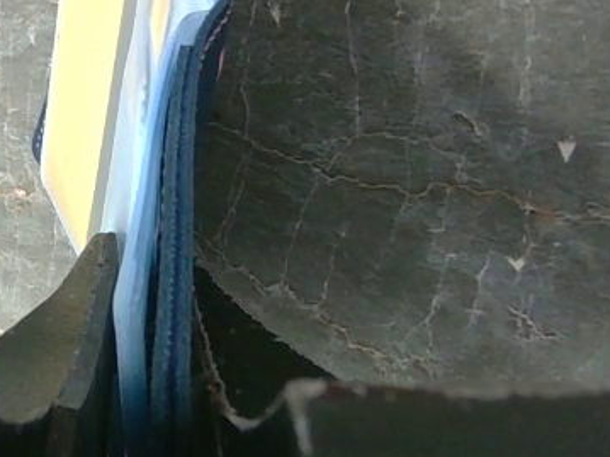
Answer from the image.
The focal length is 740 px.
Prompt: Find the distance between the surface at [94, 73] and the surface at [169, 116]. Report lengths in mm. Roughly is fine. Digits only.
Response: 63

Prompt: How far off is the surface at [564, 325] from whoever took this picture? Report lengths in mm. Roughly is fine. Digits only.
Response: 153

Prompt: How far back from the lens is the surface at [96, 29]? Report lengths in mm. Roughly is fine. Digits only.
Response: 156

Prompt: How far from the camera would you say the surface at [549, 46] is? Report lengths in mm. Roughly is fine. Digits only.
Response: 150

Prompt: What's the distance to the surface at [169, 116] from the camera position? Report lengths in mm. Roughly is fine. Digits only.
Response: 104

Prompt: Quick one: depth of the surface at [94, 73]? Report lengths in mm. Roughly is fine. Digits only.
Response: 157

